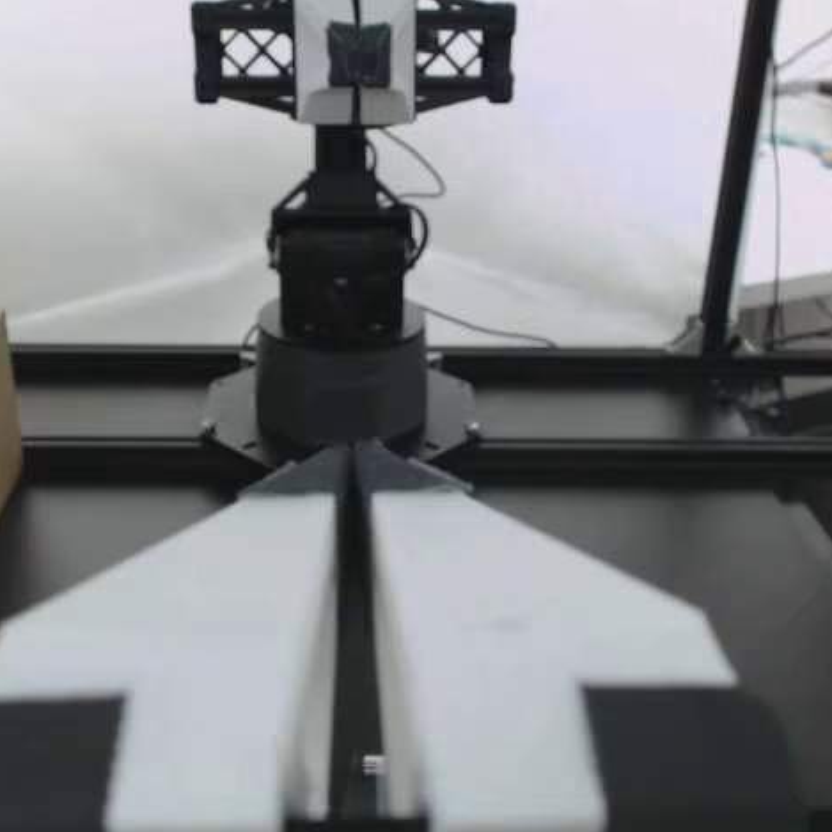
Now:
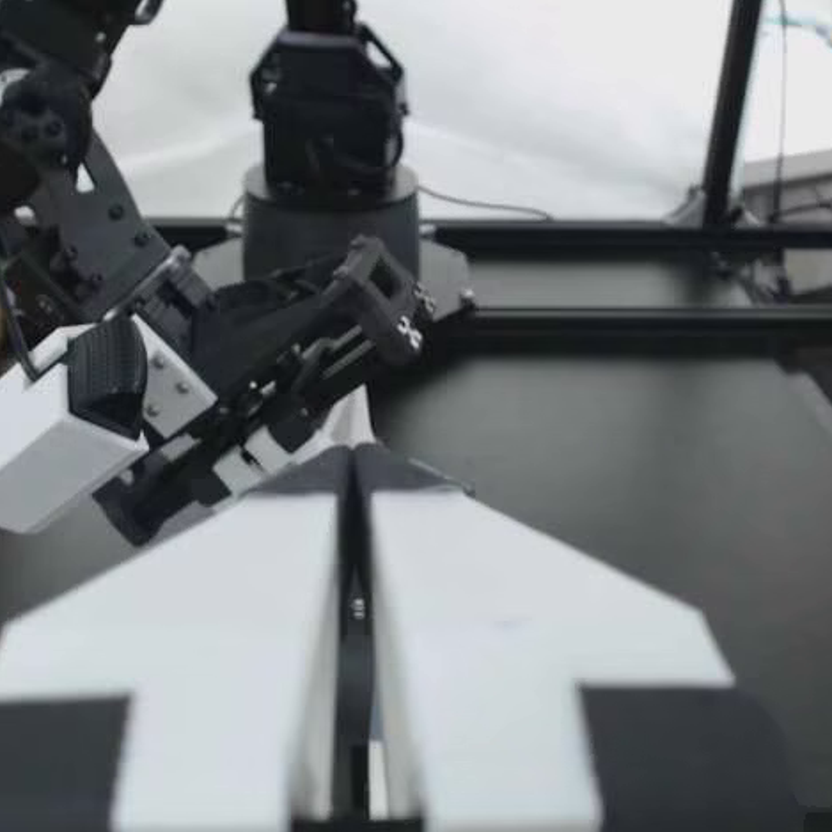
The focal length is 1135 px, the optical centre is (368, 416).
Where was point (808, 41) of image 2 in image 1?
[804, 161]
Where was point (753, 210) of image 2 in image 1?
[750, 337]
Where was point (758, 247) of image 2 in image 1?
[756, 373]
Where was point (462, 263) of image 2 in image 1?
[467, 394]
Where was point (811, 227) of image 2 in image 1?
[808, 355]
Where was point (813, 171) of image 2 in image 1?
[811, 294]
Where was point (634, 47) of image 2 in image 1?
[633, 182]
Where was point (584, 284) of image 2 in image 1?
[587, 413]
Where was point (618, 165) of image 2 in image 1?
[619, 293]
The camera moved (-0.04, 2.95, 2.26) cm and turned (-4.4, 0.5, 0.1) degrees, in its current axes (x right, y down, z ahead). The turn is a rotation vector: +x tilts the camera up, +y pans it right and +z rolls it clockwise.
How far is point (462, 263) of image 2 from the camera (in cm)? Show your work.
Match in image 1: (467, 394)
Lens distortion: small
With the camera's turn undone = (467, 394) rotated by (4.4, -0.5, -0.1) degrees = (457, 306)
Shift in y = 306 - 263 = 43 px
Pixels from centre = 306 - 416 = -110 px
Depth = (focal length * move down - pixels from centre * move ahead) / shift = (1135 * 2.95 - (-110) * 2.26) / 43 = (3348.25 - (-248.6)) / 43 = 3596.85 / 43 = 83.6 cm
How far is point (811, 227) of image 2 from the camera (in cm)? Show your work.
Match in image 1: (808, 355)
Lens distortion: small
With the camera's turn undone = (808, 355) rotated by (4.4, -0.5, -0.1) degrees = (800, 267)
Shift in y = 267 - 227 = 40 px
Pixels from centre = 267 - 416 = -149 px
Depth = (focal length * move down - pixels from centre * move ahead) / shift = (1135 * 2.95 - (-149) * 2.26) / 40 = (3348.25 - (-336.74)) / 40 = 3684.99 / 40 = 92.1 cm
